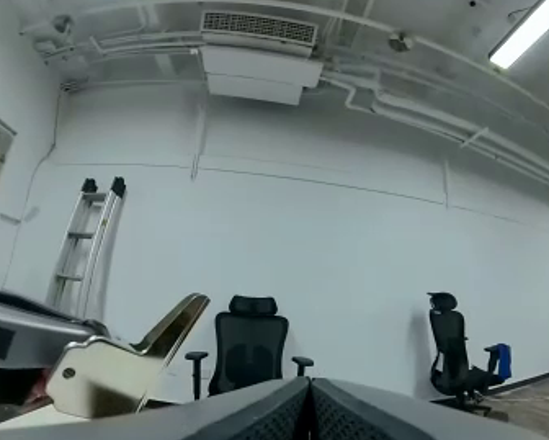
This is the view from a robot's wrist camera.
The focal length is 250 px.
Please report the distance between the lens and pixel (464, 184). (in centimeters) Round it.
~539 cm.
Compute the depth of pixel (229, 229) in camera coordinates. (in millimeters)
~4702 mm.
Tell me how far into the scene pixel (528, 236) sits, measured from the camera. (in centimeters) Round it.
~510 cm.
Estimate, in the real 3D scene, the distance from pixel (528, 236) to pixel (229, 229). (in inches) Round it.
~319 in.
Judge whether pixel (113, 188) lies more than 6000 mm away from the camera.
No.
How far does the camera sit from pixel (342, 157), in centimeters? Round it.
~531 cm.
